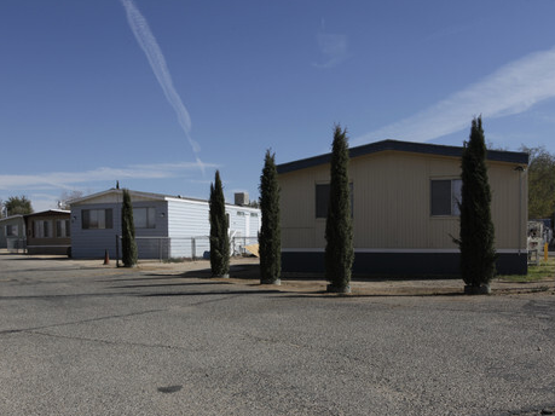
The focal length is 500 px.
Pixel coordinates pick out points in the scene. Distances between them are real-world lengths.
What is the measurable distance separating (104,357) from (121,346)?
0.49 meters

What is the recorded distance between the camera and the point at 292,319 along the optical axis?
7.35 meters

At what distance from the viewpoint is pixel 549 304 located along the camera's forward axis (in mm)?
8436

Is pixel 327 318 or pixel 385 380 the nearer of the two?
pixel 385 380

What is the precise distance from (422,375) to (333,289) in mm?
6048

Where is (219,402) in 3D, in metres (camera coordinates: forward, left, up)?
(3.86, 0.45, -1.51)

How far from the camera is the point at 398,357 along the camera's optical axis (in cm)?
512

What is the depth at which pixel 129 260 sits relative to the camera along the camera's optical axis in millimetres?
19015

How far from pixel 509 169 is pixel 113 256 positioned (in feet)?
62.0

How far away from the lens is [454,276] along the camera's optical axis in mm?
13234

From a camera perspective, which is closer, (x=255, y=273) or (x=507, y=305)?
(x=507, y=305)

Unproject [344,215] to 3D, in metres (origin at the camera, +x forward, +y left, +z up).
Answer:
(10.71, -1.41, -0.17)

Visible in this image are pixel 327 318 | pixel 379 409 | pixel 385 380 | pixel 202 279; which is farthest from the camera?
pixel 202 279

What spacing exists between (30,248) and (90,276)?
20314 millimetres

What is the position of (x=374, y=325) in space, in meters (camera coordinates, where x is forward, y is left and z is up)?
(6.75, -1.29, -1.58)

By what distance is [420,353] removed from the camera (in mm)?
5250

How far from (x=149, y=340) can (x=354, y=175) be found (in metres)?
9.55

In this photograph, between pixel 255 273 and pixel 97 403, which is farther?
pixel 255 273

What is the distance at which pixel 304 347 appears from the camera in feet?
18.4

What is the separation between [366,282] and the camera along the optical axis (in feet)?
40.8

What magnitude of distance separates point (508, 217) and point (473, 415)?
413 inches

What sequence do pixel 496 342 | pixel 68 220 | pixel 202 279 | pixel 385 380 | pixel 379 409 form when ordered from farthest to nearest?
pixel 68 220
pixel 202 279
pixel 496 342
pixel 385 380
pixel 379 409

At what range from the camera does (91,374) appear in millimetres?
4646
